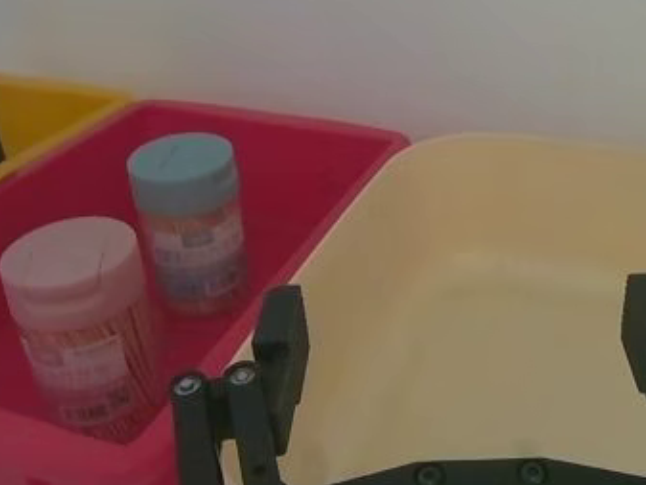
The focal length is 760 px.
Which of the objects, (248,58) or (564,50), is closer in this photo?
(564,50)

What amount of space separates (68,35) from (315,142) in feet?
0.699

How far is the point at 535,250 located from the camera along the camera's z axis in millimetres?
399

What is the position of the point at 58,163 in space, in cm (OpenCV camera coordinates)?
(-13.5, -4.2, 41.0)

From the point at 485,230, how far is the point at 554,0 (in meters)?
0.128

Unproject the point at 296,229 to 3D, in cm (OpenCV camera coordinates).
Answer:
(-1.5, -0.8, 44.7)

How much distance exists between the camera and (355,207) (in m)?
0.332

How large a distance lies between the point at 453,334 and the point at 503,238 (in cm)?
6.7

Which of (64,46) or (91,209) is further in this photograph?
(64,46)

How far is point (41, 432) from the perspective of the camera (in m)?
0.249

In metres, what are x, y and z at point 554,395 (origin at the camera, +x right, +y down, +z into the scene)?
(0.103, 0.068, 0.332)

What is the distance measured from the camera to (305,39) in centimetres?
44.7

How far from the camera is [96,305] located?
11.66 inches

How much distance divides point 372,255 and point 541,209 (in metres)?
0.100

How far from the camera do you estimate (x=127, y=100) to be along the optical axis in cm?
46.6

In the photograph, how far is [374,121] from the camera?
0.456 m

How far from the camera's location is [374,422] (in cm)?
33.0

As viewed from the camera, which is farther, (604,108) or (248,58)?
(248,58)

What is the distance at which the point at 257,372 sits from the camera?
156 millimetres

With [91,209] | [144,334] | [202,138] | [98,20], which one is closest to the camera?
[144,334]

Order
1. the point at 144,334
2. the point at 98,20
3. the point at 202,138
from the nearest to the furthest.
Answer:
the point at 144,334
the point at 202,138
the point at 98,20

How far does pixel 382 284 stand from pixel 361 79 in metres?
0.142

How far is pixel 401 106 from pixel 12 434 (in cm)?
27.5
